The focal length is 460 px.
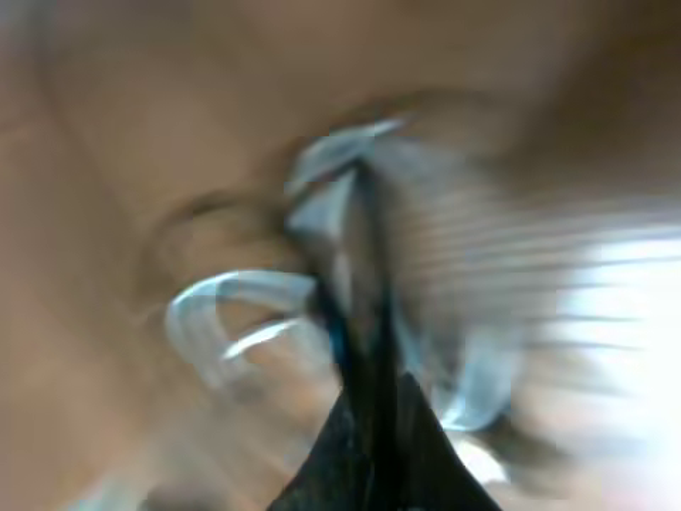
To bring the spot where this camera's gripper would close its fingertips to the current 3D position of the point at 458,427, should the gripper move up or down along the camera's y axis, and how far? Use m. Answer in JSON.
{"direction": "down", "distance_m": 0.024}

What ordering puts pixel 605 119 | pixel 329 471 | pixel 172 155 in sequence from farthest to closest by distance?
pixel 172 155
pixel 605 119
pixel 329 471

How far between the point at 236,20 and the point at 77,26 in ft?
0.340

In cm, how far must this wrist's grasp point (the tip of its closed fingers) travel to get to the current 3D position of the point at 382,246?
6.1

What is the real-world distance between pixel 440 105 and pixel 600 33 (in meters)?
0.038

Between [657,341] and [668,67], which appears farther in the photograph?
[657,341]

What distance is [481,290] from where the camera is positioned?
127mm

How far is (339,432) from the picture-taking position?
2.88 inches

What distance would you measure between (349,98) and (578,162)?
64 millimetres

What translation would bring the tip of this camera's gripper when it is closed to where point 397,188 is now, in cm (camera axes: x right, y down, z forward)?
(1.0, -5.4, 3.5)

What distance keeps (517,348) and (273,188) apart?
0.097 meters

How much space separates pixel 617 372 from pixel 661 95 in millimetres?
68

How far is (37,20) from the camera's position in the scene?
0.739ft

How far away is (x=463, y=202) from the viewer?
0.120 m

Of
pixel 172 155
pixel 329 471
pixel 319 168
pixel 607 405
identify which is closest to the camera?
pixel 329 471

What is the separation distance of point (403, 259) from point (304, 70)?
0.209 ft

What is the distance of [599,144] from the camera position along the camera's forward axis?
0.311 ft

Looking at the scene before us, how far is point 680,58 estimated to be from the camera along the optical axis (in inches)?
3.17

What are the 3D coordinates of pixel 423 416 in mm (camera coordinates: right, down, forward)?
(14, 27, 76)

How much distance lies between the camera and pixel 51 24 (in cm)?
21.8

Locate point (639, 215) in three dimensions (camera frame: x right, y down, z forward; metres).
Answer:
(0.065, -0.009, 0.095)

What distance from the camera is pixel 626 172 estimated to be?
9.4cm

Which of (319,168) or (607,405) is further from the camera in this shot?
(319,168)

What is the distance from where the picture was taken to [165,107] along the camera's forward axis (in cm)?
18.9

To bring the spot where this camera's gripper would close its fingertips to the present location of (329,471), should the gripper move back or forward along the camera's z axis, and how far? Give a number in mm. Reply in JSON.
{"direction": "back", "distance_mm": 32}

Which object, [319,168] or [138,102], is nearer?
[319,168]

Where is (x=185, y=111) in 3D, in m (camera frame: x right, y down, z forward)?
(-0.060, -0.056, 0.181)
